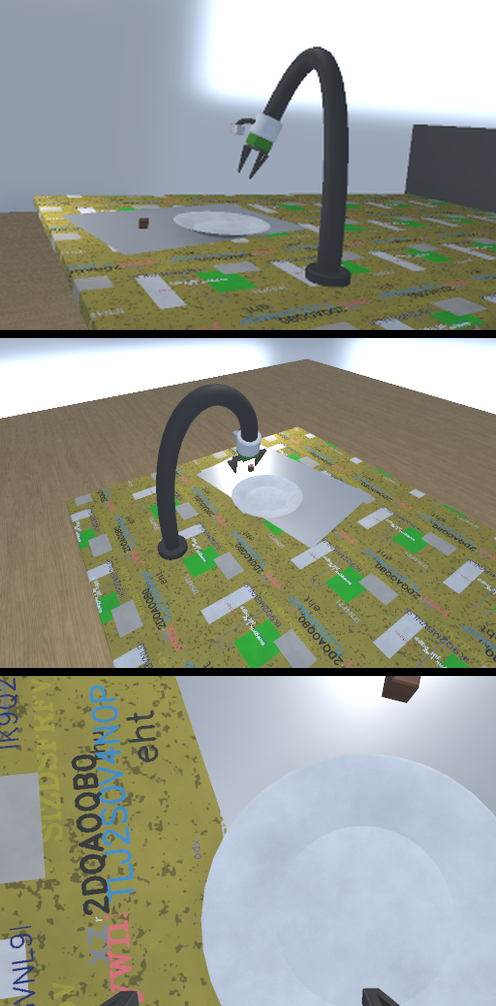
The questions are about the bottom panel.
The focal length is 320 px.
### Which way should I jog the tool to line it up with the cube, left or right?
right

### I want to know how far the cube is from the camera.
26.3 cm

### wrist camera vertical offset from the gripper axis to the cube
up by 14.5 cm

